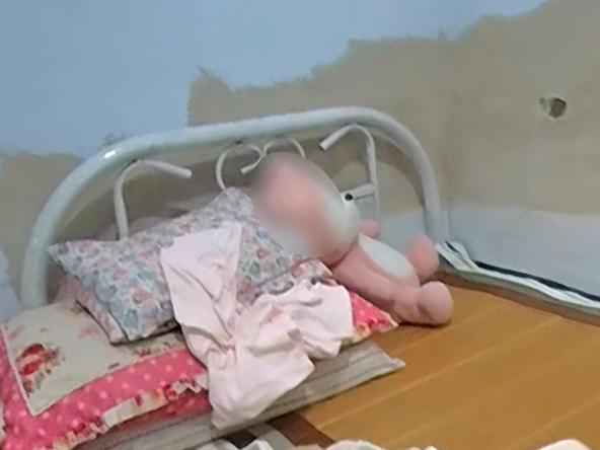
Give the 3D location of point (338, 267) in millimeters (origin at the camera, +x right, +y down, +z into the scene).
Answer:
(92, 101, 1447)

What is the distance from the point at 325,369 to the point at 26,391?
21.38 inches

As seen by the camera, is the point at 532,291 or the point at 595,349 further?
the point at 532,291

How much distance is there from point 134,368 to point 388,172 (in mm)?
1004

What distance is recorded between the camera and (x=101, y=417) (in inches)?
37.86

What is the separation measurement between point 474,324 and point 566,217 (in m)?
0.470

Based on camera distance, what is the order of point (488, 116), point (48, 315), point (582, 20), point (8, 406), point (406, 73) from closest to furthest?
point (8, 406), point (48, 315), point (582, 20), point (488, 116), point (406, 73)

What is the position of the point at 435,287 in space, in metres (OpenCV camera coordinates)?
(0.331, 0.152, 1.467)

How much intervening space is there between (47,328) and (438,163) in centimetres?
121.8

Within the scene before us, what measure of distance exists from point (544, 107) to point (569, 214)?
0.305 meters

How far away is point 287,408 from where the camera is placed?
1138 millimetres

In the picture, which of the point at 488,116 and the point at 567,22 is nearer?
the point at 567,22

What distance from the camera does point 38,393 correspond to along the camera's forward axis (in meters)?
0.979

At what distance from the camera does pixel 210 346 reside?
3.427 feet

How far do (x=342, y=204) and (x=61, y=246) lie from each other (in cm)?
63.8

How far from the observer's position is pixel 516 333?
1.400m

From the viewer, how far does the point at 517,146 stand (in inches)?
67.55

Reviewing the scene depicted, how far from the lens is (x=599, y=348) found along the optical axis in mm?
1267

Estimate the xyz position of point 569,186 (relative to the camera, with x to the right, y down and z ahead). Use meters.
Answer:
(0.742, -0.105, 1.656)

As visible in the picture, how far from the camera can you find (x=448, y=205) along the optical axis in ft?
6.208

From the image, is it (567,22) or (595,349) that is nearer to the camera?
(595,349)

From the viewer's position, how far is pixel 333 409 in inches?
45.01

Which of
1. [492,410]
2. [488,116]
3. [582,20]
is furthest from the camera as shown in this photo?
[488,116]
